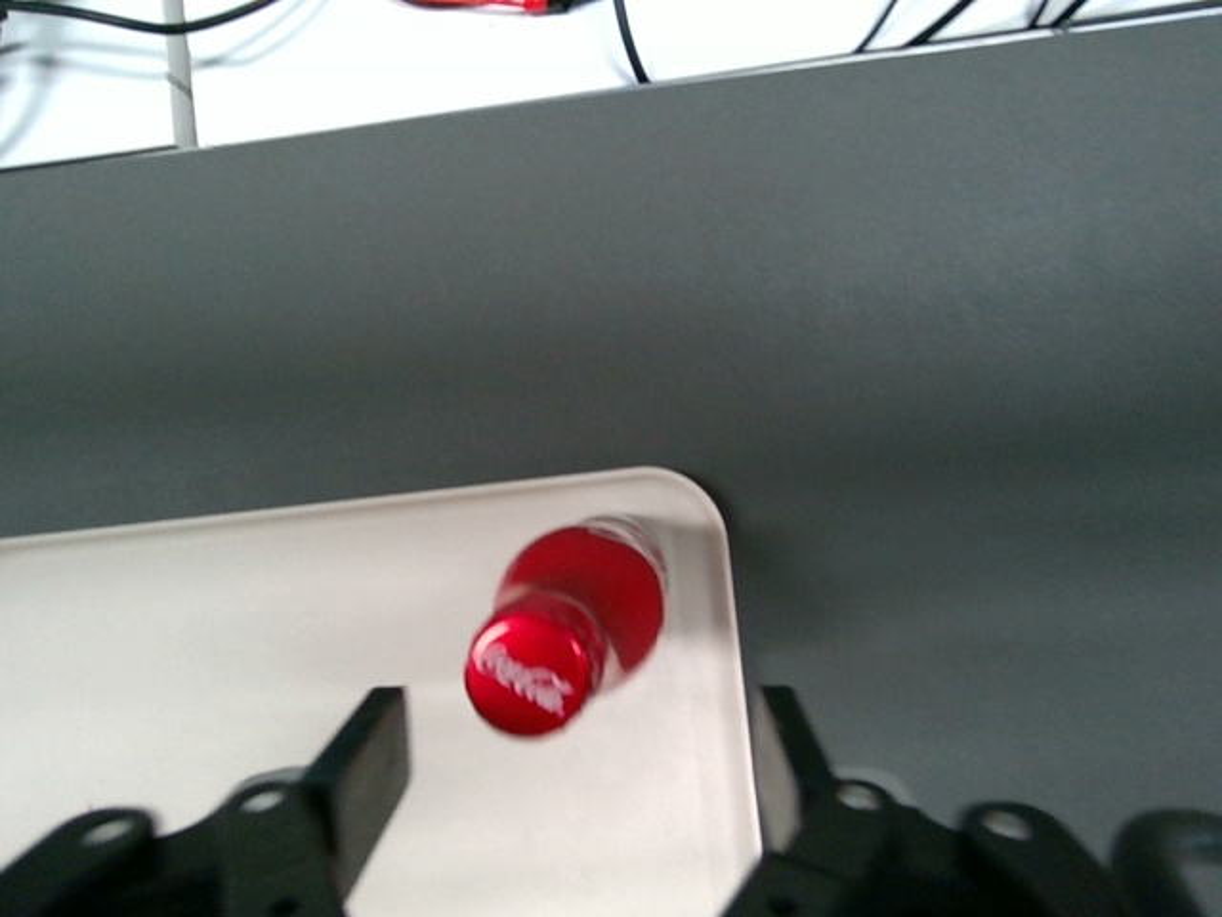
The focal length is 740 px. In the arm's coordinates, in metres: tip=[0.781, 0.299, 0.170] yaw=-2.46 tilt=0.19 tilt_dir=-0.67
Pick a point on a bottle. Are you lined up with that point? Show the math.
Bottle: at (554, 640)
Spot straight below the gripper: (580, 694)
Error right in the image ≈ -0.006 m
Error up in the image ≈ 0.012 m
Image right, in the arm's axes = (cos(yaw), sin(yaw)) = (cos(-2.46), sin(-2.46)) = (-0.777, -0.630)
Image up, in the arm's axes = (-sin(yaw), cos(yaw)) = (0.630, -0.777)
Move = error right × image right + error up × image up = -0.006 × (-0.777, -0.630) + 0.012 × (0.630, -0.777) = (0.012, -0.006) m
Goal = tip + move = (0.781, 0.299) + (0.012, -0.006) = (0.793, 0.293) m
Length of the move = √(0.012² + (-0.006)²) = 0.013 m
Lined up (within 0.02 m)? 0.013 < 0.02, so yes
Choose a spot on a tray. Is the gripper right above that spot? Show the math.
Tray: at (228, 612)
Spot straight below the gripper: (580, 694)
Error right in the image ≈ -0.176 m
Error up in the image ≈ -0.003 m
Image right, in the arm's axes = (cos(yaw), sin(yaw)) = (cos(-2.46), sin(-2.46)) = (-0.777, -0.630)
Image up, in the arm's axes = (-sin(yaw), cos(yaw)) = (0.630, -0.777)
Move = error right × image right + error up × image up = -0.176 × (-0.777, -0.630) + (-0.003) × (0.630, -0.777) = (0.135, 0.113) m
Goal = tip + move = (0.781, 0.299) + (0.135, 0.113) = (0.916, 0.412) m
Length of the move = √(0.135² + 0.113²) = 0.176 m
Lined up (within 0.02 m)? 0.176 ≥ 0.02, so no
